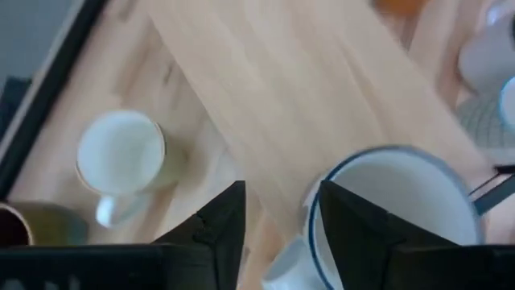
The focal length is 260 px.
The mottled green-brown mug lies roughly 32.0 centimetres from the fingertips.
